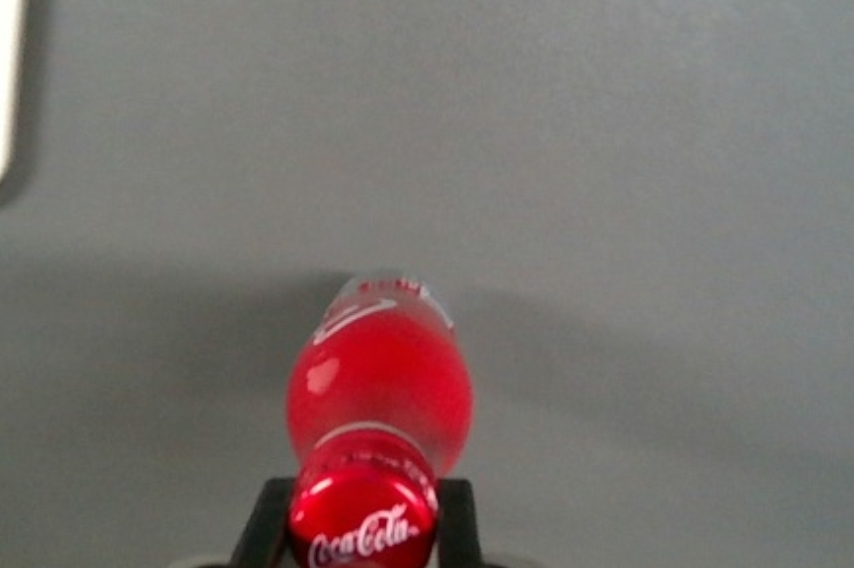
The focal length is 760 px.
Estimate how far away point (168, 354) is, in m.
0.397
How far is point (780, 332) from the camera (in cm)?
39.0
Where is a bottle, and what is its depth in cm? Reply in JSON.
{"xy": [381, 383], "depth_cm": 17.9}
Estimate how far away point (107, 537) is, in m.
0.417
